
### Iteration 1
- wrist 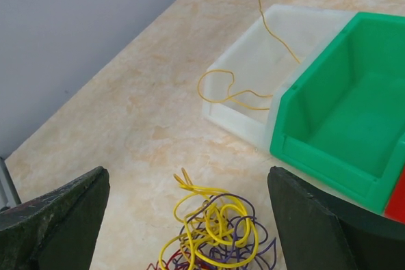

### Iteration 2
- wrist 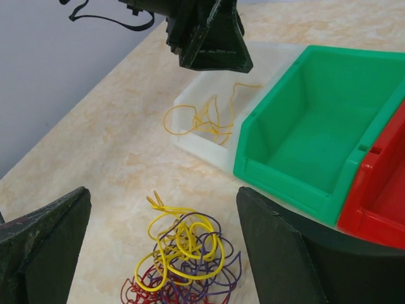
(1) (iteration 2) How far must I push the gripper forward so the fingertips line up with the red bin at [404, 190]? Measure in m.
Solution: 0.062
